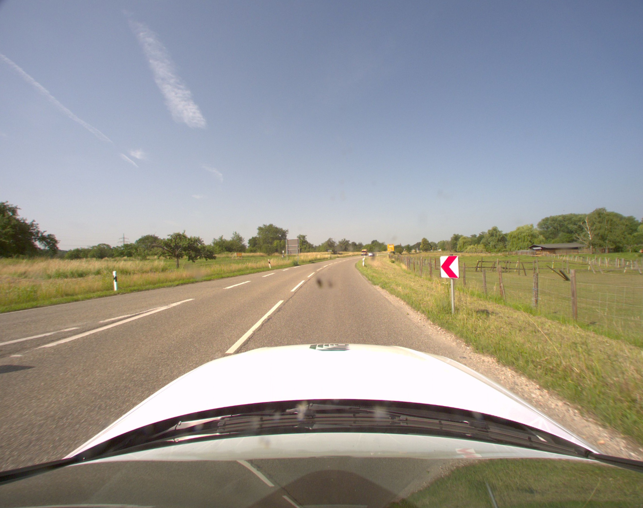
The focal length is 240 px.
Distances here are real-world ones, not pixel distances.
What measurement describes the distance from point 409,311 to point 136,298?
10.0 m

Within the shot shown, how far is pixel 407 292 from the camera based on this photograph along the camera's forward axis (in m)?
8.21

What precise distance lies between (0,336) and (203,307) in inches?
146

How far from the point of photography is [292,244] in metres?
39.1

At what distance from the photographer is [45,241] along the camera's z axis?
31.3 m

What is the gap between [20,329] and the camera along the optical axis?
17.5 feet

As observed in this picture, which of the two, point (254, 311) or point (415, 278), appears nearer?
point (254, 311)

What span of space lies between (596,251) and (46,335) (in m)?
114

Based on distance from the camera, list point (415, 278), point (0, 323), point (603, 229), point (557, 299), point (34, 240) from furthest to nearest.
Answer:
point (603, 229) → point (34, 240) → point (415, 278) → point (557, 299) → point (0, 323)

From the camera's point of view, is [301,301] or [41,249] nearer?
[301,301]

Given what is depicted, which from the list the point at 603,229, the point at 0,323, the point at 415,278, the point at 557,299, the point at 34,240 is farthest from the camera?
the point at 603,229

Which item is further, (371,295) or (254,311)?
(371,295)

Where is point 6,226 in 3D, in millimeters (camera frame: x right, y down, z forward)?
(-38643, -3071, 29096)

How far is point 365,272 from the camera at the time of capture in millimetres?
17007

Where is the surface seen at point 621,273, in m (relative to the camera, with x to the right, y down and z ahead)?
(28.84, 2.00, 23.45)

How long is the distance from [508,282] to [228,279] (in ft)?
63.9

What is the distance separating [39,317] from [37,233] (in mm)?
38106

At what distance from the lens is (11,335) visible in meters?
4.85

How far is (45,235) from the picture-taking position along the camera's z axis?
31.6 metres

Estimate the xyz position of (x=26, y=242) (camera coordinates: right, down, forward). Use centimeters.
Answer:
(-3732, -126, 2995)

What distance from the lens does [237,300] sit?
8195 mm

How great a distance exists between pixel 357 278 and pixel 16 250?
152ft

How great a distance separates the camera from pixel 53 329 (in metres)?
5.25
